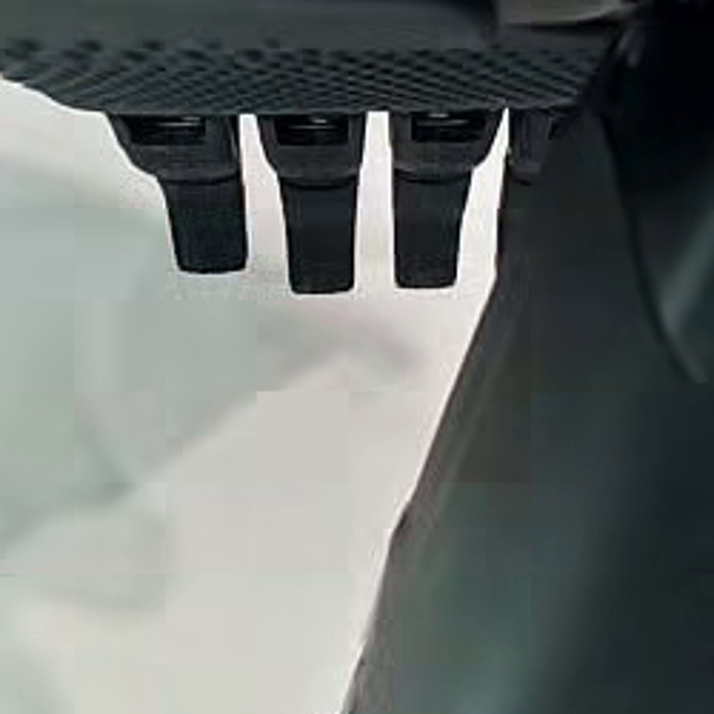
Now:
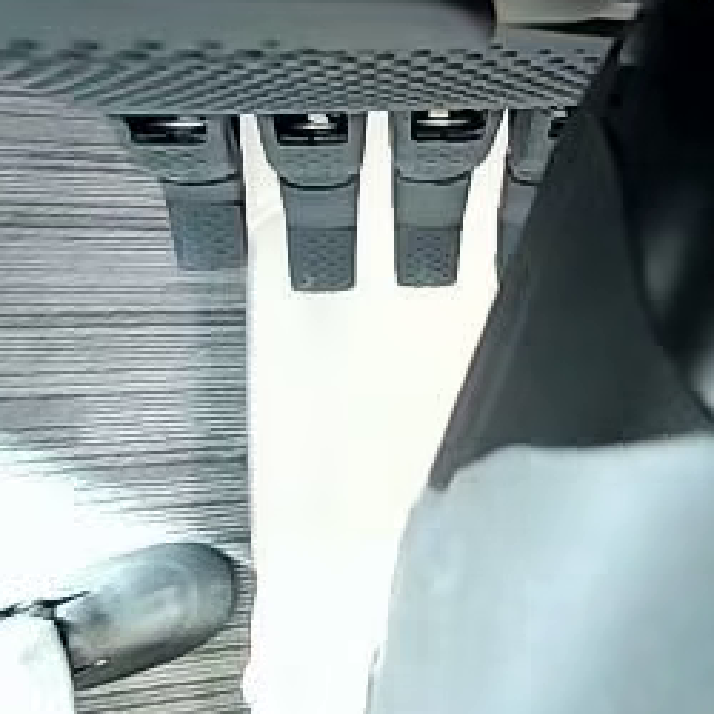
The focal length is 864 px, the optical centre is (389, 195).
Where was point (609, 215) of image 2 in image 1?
on the gripper
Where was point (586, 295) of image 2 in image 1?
on the gripper
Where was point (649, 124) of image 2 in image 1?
on the gripper
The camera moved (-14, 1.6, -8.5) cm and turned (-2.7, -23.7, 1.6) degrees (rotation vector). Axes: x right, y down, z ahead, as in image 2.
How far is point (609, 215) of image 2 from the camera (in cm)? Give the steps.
Match in image 1: it moves with the camera, so can't triangulate
Estimated depth ~ 6.7 cm
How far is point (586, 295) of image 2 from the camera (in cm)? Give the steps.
Match in image 1: it moves with the camera, so can't triangulate
Estimated depth ~ 6.8 cm
